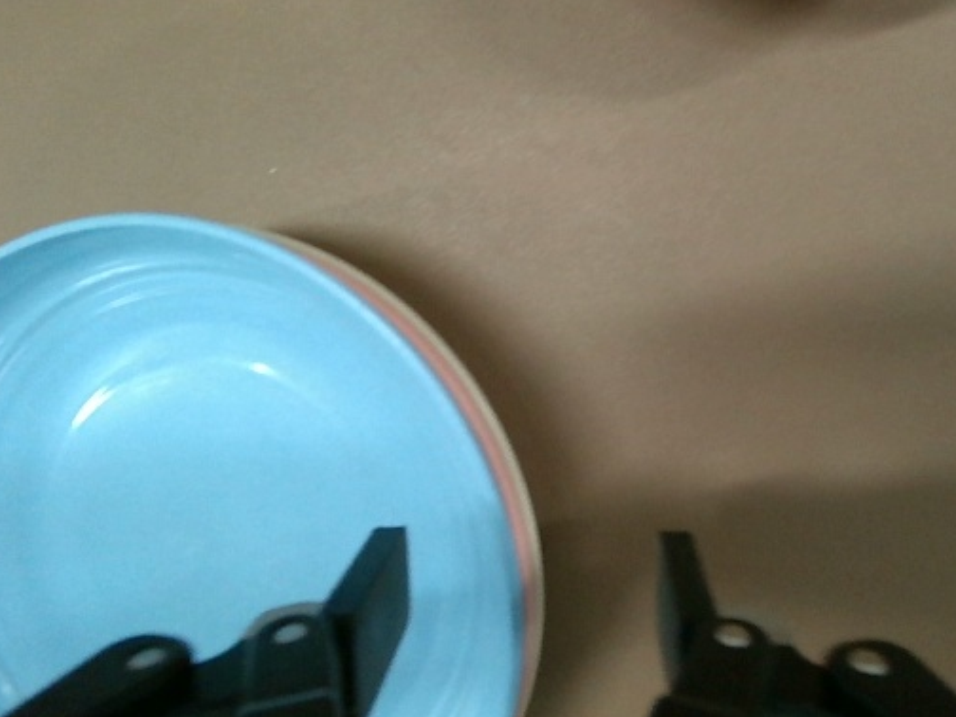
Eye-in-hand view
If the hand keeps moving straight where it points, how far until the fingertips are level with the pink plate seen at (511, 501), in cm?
2.1 cm.

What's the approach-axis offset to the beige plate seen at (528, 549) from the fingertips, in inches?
0.9 in.

